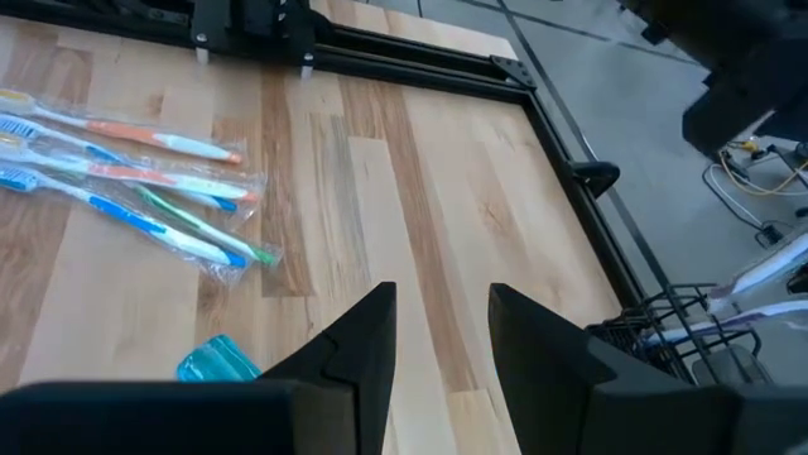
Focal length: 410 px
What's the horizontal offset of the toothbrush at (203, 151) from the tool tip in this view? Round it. left: 0.19 m
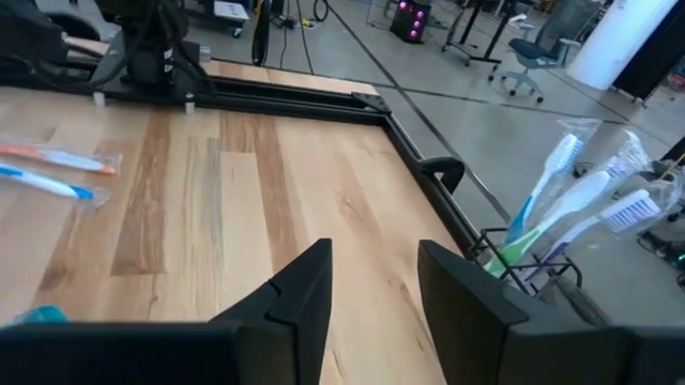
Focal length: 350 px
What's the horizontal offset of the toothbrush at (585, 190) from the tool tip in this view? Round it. right: 0.14 m
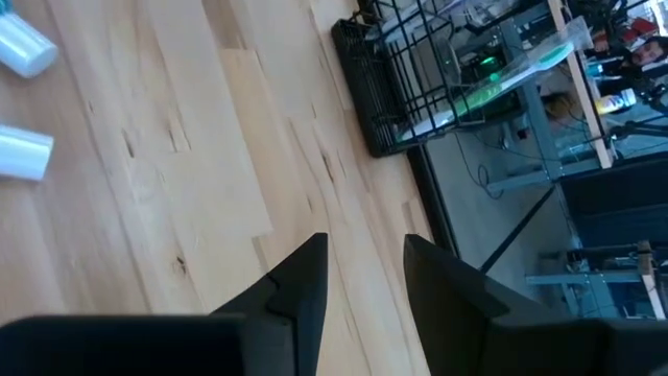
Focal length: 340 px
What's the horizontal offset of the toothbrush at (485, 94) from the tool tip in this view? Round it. right: 0.14 m
